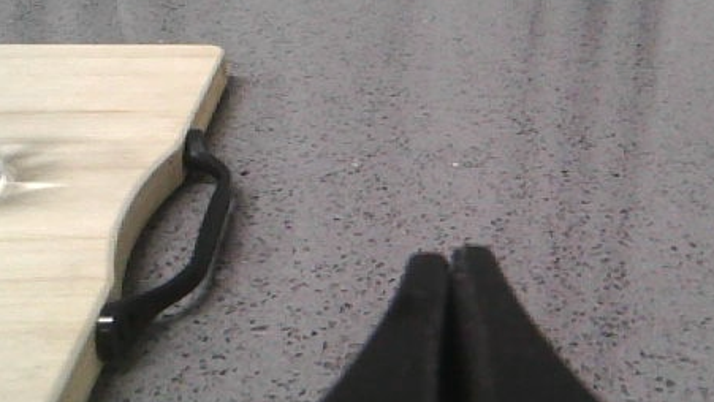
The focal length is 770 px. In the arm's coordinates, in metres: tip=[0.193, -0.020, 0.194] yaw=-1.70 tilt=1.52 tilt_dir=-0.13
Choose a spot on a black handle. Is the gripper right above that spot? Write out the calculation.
Black handle: pixel (124, 318)
Where the gripper would land: below the image
Offset right in the image ≈ -0.089 m
Offset up in the image ≈ 0.071 m
Image right, in the arm's axes = (cos(yaw), sin(yaw)) = (cos(-1.70), sin(-1.70)) = (-0.129, -0.992)
Image up, in the arm's axes = (-sin(yaw), cos(yaw)) = (0.992, -0.129)
Move = offset right · image right + offset up · image up = -0.089 · (-0.129, -0.992) + 0.071 · (0.992, -0.129) = (0.082, 0.079) m
Goal = tip + move = (0.193, -0.020) + (0.082, 0.079) = (0.275, 0.059) m
Length of the move = √(0.082² + 0.079²) = 0.114 m
Lined up (within 0.02 m)? 0.114 ≥ 0.02, so no
